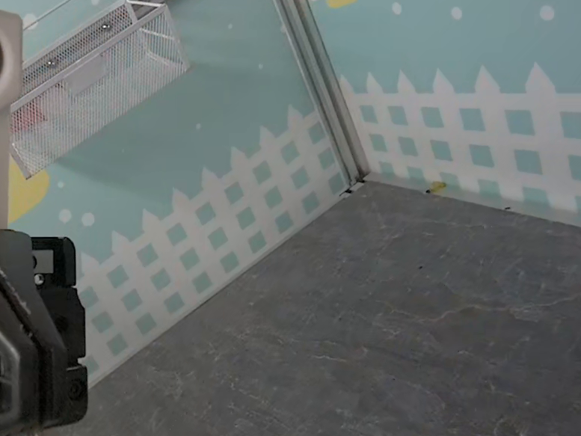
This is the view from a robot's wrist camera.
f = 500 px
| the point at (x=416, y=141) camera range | 859 millimetres |
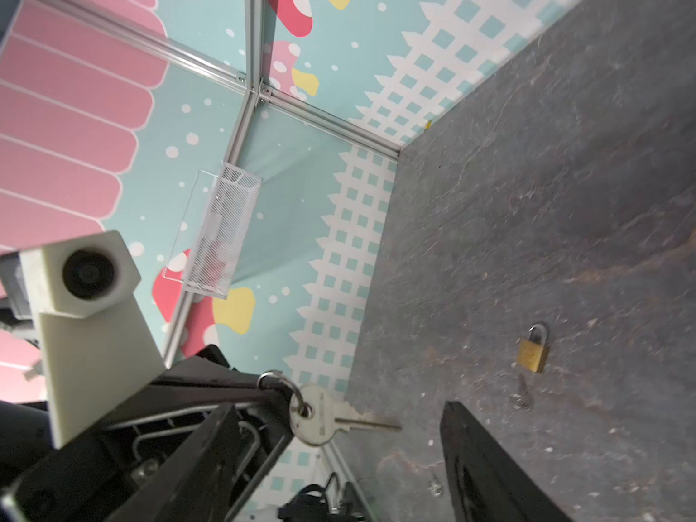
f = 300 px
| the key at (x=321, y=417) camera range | 102 millimetres |
